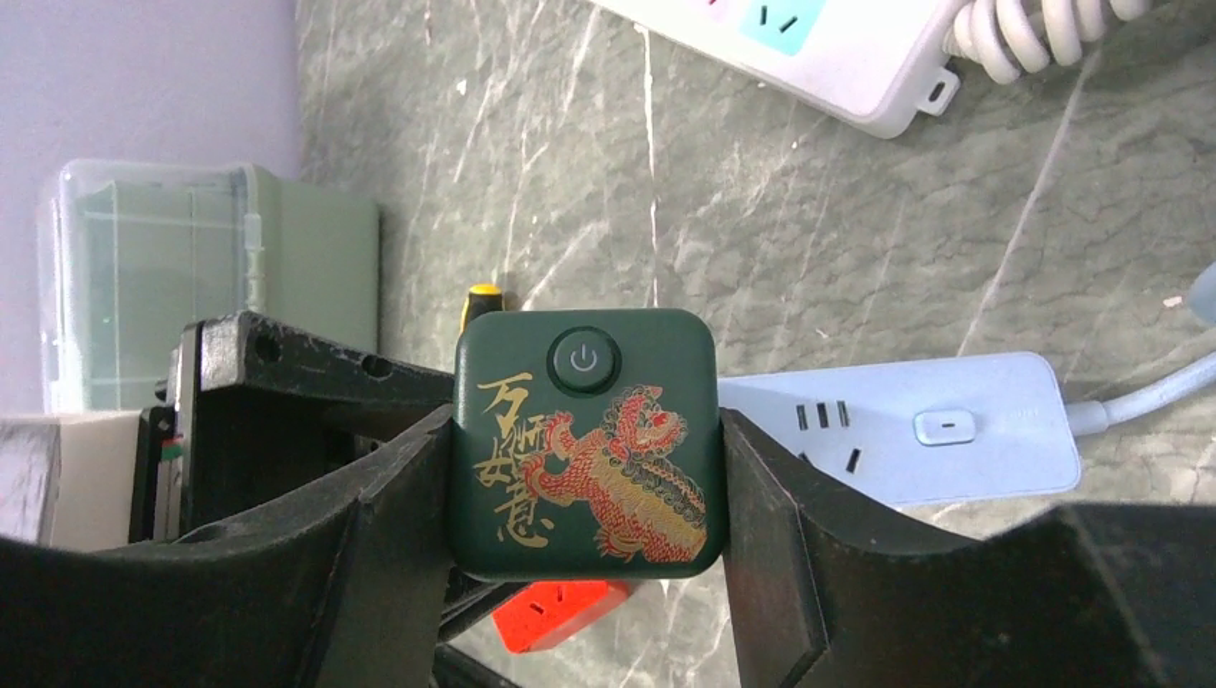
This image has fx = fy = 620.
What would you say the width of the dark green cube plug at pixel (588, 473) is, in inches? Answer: 2.1
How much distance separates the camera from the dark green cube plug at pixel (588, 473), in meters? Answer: 0.124
